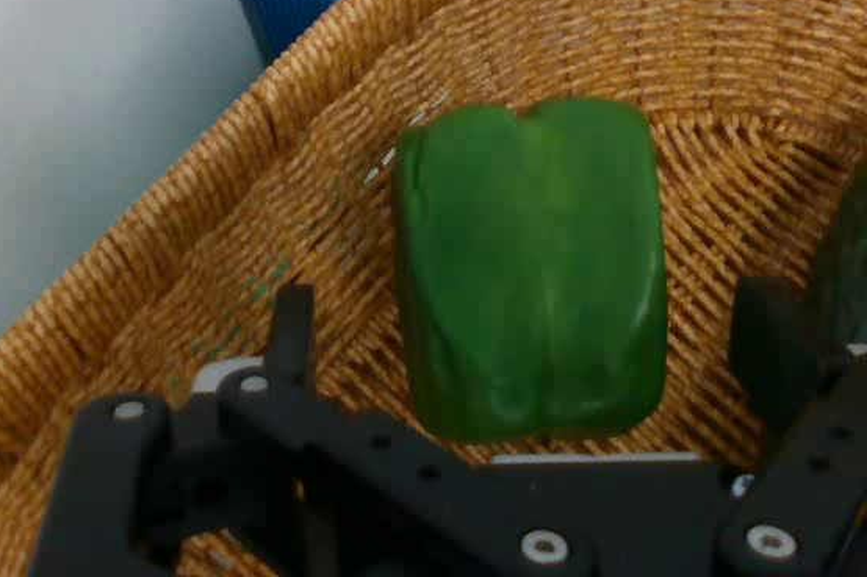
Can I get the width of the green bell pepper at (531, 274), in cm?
Somewhere near 6.1 cm.
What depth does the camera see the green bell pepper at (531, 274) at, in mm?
207 mm or so.
